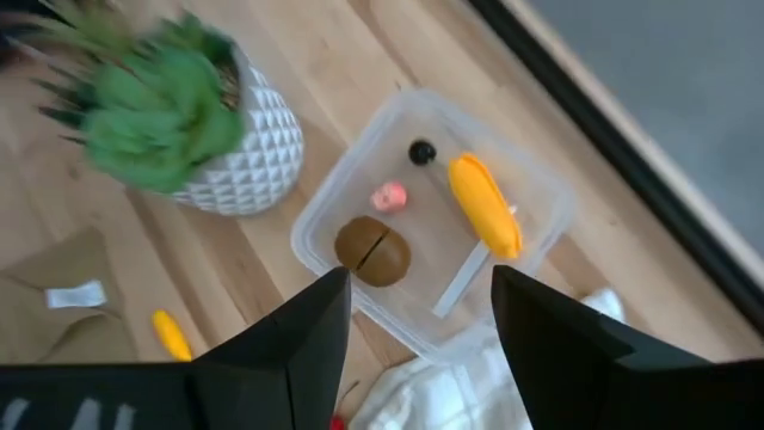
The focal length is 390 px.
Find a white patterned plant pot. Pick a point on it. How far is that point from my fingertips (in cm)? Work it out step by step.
Where the fingertips would meet: at (426, 282), depth: about 10.9 cm
White patterned plant pot: at (242, 180), depth: about 29.7 cm
Ahead = object depth - fingertip depth = 29.7 - 10.9 = 18.8 cm
Right of the fingertips: about -12.3 cm
Down from the fingertips: about -4.6 cm
Distance = sqrt(ahead^2 + right^2 + down^2) = sqrt(18.8^2 + (-12.3)^2 + (-4.6)^2) = 22.9 cm
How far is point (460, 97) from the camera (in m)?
0.38
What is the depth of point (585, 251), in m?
0.34
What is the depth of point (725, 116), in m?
0.35
